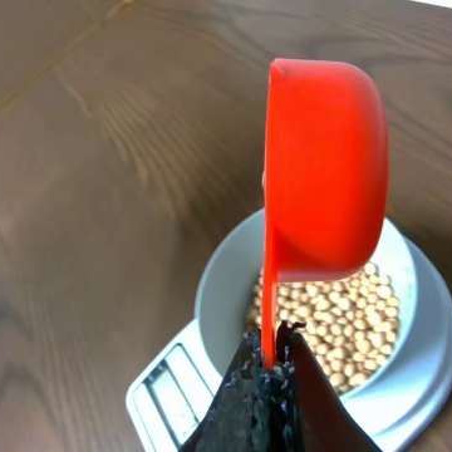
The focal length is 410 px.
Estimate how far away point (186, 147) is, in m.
0.465
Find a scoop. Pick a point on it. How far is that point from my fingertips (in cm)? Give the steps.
Where the fingertips would meet: at (260, 373), depth ≈ 9.5 cm
Scoop: at (324, 126), depth ≈ 8.9 cm
Ahead = object depth - fingertip depth = 8.9 - 9.5 = -0.6 cm
Right of the fingertips ≈ 1.4 cm
Down from the fingertips ≈ -5.6 cm
Total distance = √(ahead² + right² + down²) = √((-0.6)² + 1.4² + (-5.6)²) = 5.8 cm
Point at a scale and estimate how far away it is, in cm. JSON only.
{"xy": [394, 407], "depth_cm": 20.9}
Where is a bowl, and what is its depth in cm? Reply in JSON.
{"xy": [230, 276], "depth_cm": 25.3}
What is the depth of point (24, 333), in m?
0.406
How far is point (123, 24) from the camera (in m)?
0.751
